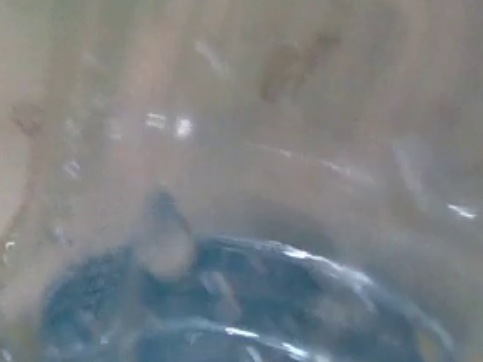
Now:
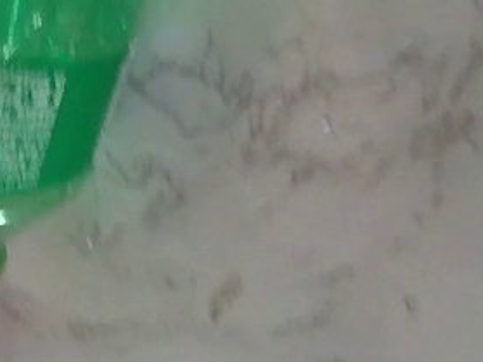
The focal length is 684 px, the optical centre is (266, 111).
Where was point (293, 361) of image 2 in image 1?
[412, 169]
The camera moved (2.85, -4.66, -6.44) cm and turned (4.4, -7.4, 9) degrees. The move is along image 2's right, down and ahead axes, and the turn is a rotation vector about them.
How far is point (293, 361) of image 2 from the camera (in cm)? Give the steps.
Match in image 1: (412, 169)
Lens distortion: small
Corrected for the turn = (412, 169) rotated by (-4.4, 7.4, -9) degrees = (521, 194)
Parallax in x = 521 - 293 = 228 px
Pixels from centre = 521 - 266 = 255 px
Depth = (focal length * move right - pixels from centre * move ahead) / parallax = (684 * 2.85 - 255 * (-6.44)) / 228 = (1949.4 - (-1642.2)) / 228 = 3591.6 / 228 = 15.8 cm
